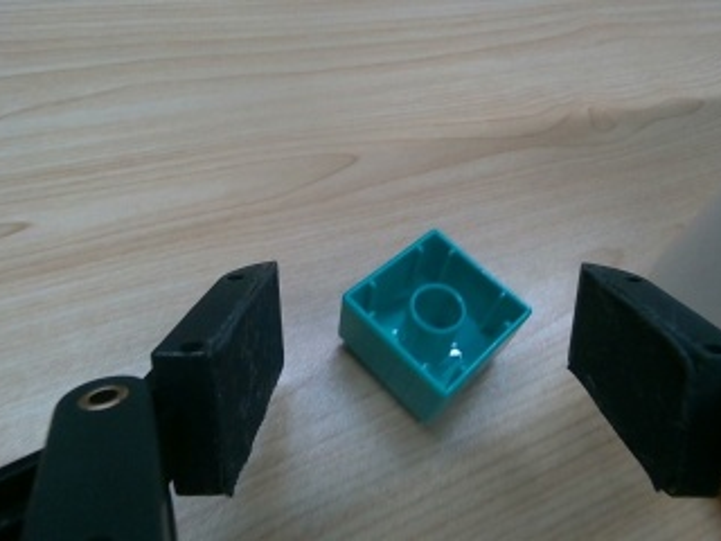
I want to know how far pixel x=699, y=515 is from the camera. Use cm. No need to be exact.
11 centimetres.
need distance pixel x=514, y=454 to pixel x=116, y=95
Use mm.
169 millimetres.
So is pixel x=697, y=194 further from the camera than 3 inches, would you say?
Yes.
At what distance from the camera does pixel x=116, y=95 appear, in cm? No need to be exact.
17 centimetres.
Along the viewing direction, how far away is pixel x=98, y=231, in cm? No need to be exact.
14 centimetres.
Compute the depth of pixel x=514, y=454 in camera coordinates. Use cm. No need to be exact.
11 centimetres.
